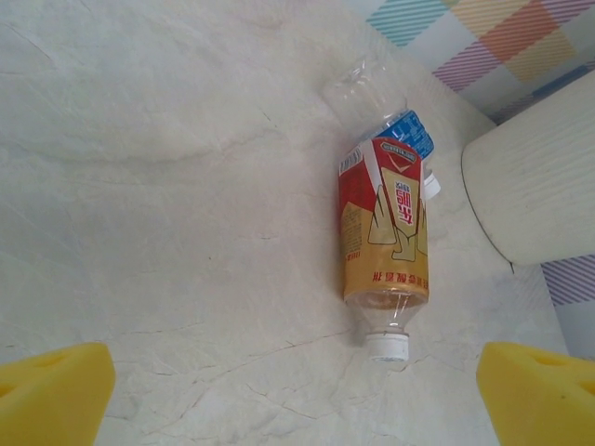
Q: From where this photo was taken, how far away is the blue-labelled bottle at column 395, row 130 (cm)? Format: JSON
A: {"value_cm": 35.0}
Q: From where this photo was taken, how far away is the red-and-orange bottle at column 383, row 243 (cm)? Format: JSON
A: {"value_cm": 27.3}
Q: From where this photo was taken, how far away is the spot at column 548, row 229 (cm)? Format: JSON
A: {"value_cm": 47.8}
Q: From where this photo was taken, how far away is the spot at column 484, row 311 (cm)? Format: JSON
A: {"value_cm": 45.3}
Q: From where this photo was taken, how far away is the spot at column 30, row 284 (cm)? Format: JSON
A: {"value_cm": 17.4}
